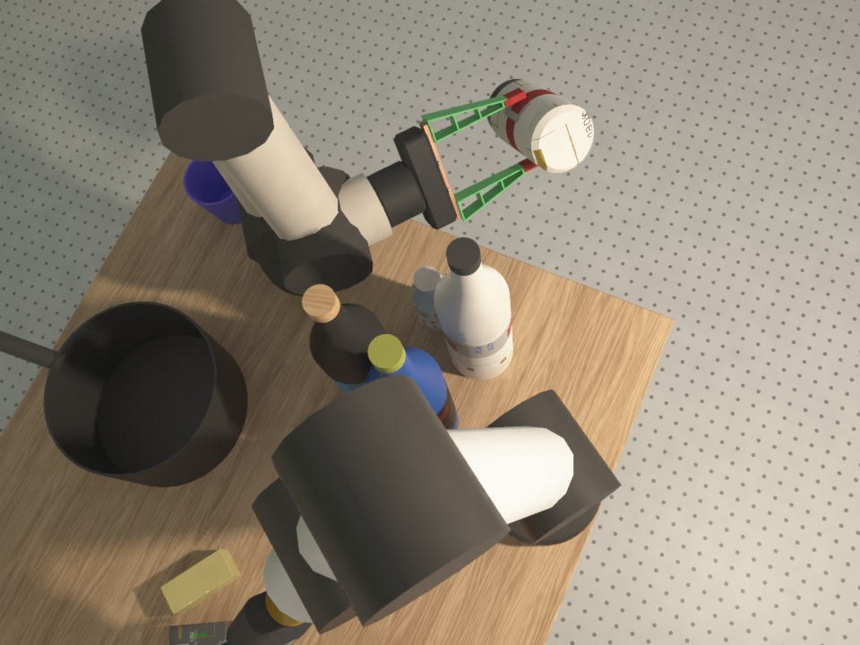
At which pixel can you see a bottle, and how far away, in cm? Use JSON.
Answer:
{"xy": [474, 313], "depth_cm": 79.3}

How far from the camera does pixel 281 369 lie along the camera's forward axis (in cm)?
102.5

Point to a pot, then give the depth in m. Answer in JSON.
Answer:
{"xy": [141, 395], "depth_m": 1.031}

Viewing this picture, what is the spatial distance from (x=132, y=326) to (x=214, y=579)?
0.316m

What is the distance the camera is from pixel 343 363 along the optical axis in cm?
80.3

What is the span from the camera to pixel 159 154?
188.7cm

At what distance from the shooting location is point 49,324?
1784 mm

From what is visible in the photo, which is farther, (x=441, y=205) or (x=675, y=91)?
(x=675, y=91)

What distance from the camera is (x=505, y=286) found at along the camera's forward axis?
82.2 centimetres

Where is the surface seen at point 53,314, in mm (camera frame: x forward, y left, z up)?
(1790, 815, 16)

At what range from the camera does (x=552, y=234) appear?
171.7 cm

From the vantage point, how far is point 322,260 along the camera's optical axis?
2.754ft

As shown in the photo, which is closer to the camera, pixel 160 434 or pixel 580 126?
pixel 580 126

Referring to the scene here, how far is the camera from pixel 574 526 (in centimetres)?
89.4

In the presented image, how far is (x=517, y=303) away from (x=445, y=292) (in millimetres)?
238

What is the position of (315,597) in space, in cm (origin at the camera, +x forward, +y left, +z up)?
(60.4, 8.3, -20.1)

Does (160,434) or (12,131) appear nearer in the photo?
(160,434)

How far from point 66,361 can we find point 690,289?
46.06 inches

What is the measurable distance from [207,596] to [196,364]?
279 millimetres
